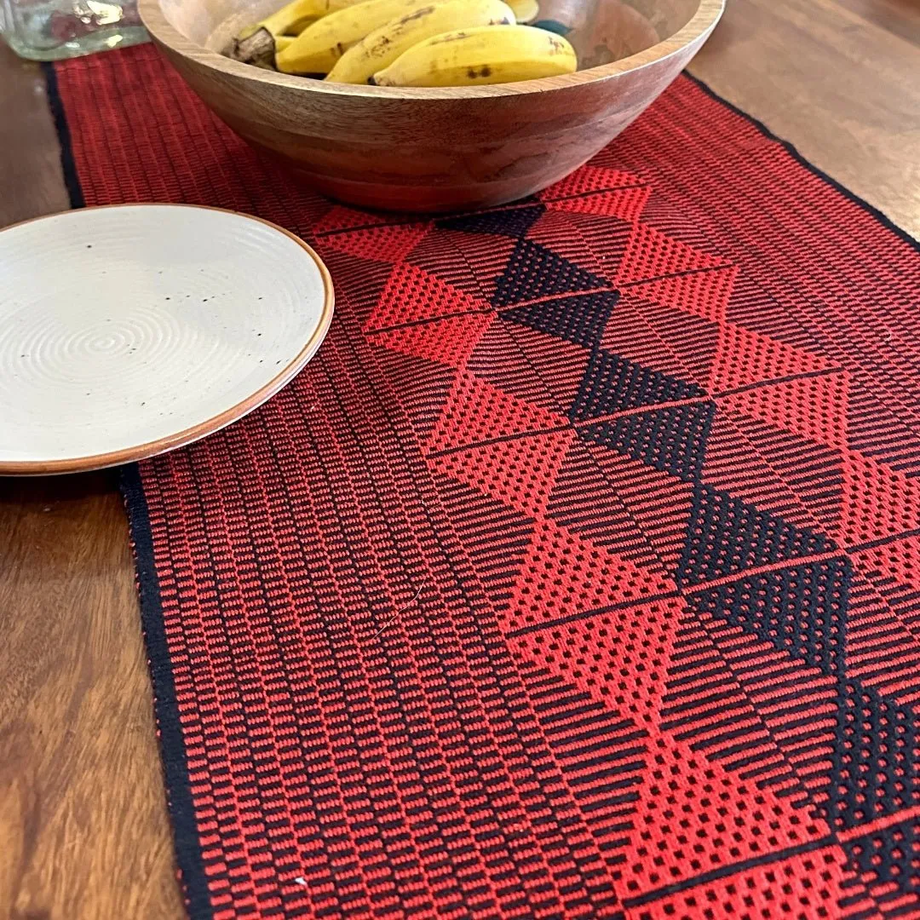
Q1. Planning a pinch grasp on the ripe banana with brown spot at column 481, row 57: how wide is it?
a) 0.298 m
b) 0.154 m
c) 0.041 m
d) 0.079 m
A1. c

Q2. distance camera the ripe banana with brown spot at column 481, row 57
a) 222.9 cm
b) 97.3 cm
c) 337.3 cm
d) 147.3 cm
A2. b

